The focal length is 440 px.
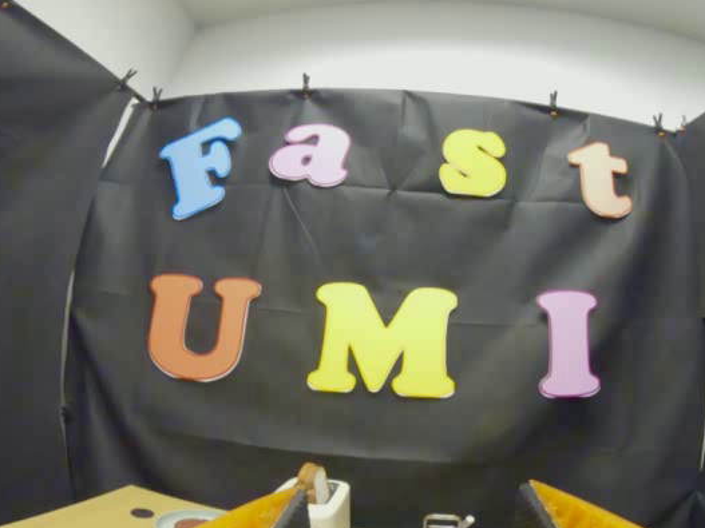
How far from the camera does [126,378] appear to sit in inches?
43.86

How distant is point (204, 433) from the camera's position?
101.4 cm

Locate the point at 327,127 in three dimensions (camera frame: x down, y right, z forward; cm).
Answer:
(-51.8, -9.4, 138.8)

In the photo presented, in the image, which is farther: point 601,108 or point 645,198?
point 601,108

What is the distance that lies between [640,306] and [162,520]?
1277 mm

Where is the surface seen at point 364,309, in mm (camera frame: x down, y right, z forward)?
(130, 29, 1094)

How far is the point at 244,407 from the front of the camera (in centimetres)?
103.1

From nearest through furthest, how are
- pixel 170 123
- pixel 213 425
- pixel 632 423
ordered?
1. pixel 632 423
2. pixel 213 425
3. pixel 170 123

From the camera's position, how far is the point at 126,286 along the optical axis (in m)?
1.25

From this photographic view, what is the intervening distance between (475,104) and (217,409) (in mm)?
1308

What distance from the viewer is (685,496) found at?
71.2 cm

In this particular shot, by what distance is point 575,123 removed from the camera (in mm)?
1238

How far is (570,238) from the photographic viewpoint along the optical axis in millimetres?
1068

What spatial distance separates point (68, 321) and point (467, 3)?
7.752ft

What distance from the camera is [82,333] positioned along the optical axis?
115.2cm

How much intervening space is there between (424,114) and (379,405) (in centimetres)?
102.5

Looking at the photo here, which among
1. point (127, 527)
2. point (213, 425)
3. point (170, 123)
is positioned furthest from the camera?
point (170, 123)

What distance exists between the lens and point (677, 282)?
0.95 m

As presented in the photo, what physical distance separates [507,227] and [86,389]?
53.39 inches

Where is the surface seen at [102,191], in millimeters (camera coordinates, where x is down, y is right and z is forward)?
(-323, -892, 1366)

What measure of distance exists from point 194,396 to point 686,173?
1633 mm

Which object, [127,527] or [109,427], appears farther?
[109,427]
